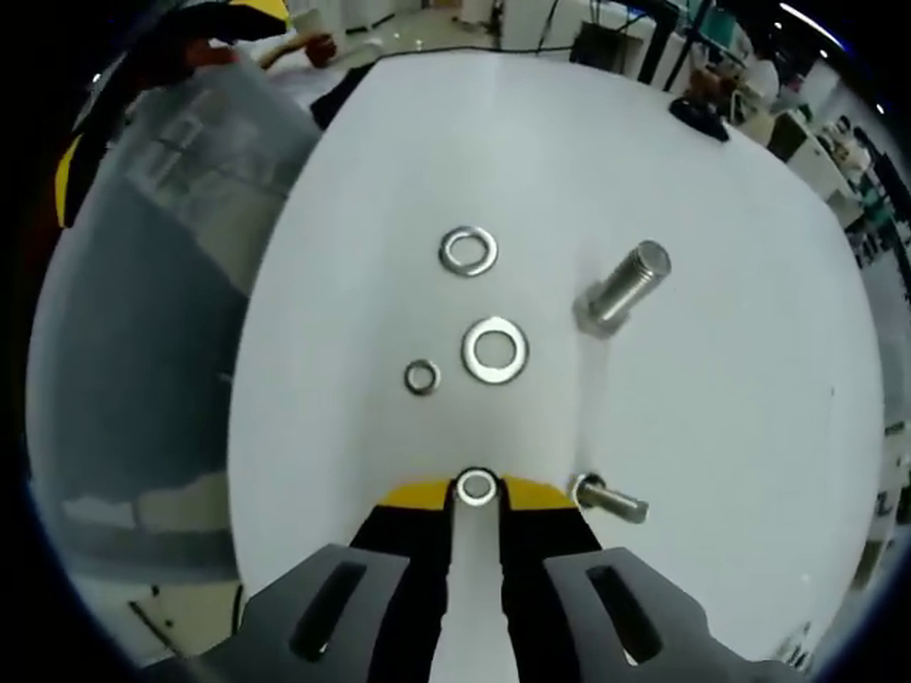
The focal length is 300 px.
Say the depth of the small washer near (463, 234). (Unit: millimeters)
178 millimeters

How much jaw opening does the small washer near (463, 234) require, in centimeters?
3.4 centimeters

